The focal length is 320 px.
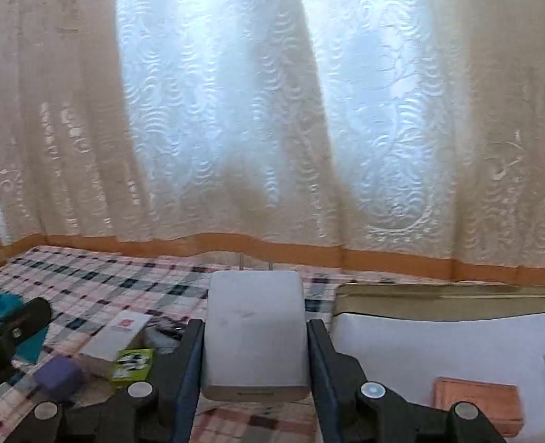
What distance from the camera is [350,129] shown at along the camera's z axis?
351 millimetres

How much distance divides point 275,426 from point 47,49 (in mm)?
625

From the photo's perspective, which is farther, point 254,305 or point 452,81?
point 452,81

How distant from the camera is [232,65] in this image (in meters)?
0.37

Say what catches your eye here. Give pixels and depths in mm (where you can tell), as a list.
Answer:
- white charger (255, 340): 102 mm
- copper-coloured block (478, 403)

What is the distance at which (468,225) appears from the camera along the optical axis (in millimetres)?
346

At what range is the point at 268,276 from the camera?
0.12m

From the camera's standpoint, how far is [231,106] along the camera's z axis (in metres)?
0.40

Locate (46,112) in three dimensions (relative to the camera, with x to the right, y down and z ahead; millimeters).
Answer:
(-394, -203, 446)

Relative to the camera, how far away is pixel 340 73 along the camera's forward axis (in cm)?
33.0

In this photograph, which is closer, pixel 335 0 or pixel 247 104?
pixel 335 0

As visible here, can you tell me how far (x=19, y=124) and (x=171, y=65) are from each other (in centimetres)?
37.1

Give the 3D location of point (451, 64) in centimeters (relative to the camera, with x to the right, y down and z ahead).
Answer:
(20.3, -18.0, 29.2)

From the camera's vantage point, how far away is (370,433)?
62mm

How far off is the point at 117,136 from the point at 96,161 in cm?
6.5

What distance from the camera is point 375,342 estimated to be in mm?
262

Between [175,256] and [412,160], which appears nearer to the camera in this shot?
[412,160]

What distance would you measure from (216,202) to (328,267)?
0.18 metres
